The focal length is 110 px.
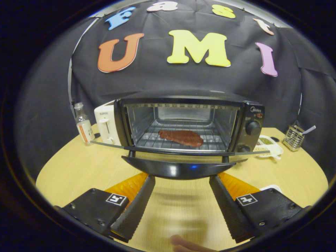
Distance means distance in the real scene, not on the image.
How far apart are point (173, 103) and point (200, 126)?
23.0 cm

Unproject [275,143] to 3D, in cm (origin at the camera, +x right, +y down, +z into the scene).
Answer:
(43.1, 7.9, 29.4)

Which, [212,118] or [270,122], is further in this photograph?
[270,122]

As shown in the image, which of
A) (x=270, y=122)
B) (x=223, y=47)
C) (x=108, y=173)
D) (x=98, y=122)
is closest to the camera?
(x=108, y=173)

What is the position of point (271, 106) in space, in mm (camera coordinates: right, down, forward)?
(685, -162, 500)

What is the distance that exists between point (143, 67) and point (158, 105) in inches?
17.68

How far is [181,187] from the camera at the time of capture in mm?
220

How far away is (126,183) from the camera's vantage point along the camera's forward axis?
0.340ft

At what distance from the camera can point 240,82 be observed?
19.31 inches

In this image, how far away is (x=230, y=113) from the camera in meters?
0.247

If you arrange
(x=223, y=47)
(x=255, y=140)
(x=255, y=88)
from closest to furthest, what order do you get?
(x=255, y=140), (x=223, y=47), (x=255, y=88)

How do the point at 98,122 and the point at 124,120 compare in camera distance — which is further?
the point at 98,122

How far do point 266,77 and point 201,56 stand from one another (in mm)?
439

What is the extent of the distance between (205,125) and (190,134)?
0.470ft

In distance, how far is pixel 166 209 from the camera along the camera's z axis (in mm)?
163

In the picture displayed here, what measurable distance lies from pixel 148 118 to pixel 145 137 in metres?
0.090

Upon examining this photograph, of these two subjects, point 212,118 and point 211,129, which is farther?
point 212,118

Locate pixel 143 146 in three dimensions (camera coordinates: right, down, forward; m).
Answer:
(-0.069, 0.064, 0.302)

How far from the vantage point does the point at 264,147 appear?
0.292m

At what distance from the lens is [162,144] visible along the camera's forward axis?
1.015 feet

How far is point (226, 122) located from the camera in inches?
10.84

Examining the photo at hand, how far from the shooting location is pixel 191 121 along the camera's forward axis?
17.78 inches

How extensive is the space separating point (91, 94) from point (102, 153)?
0.495 m
